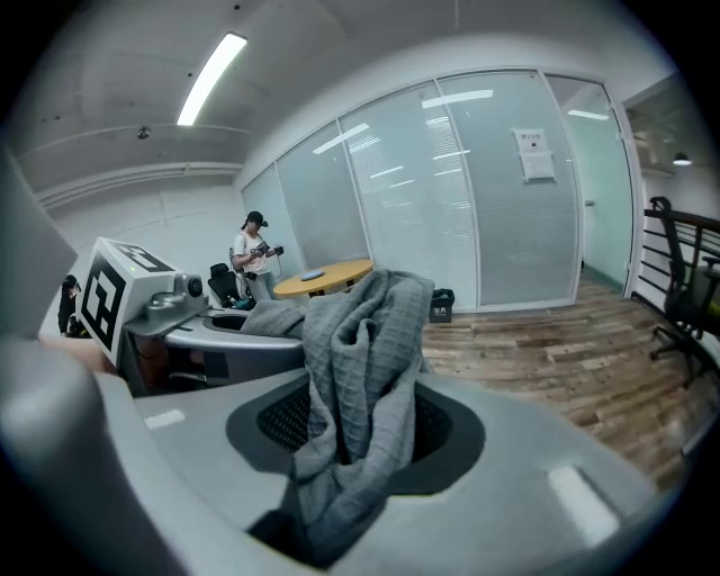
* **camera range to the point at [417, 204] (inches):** 57.4
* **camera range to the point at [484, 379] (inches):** 33.6
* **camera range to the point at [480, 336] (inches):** 47.8
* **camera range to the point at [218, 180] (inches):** 90.6
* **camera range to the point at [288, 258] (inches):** 98.2
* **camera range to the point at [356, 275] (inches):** 49.9
